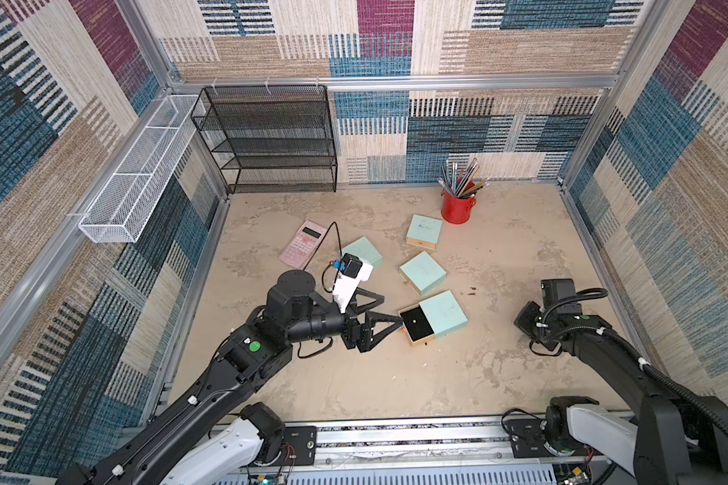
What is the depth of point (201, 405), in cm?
46.1
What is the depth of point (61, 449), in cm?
62.9
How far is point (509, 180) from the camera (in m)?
1.275
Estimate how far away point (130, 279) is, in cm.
80.7
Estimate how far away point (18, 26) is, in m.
0.563
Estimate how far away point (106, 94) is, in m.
0.742
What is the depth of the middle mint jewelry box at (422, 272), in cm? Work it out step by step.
Endpoints: (413, 257), (432, 288)
Real size: about 9.8 cm
Size in the image = sqrt((432 - 413)^2 + (288 - 257)^2) = 36 px
Focal length: about 360 px
Distance = focal length * real size / size in the image = 360 * 9.8 / 36 = 98.0 cm
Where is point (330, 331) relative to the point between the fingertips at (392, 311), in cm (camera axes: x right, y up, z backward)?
-10.3, -1.5, 6.8
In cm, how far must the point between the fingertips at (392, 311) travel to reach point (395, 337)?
26.8
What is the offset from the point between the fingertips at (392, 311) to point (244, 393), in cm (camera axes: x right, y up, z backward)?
-20.5, -6.5, 17.6
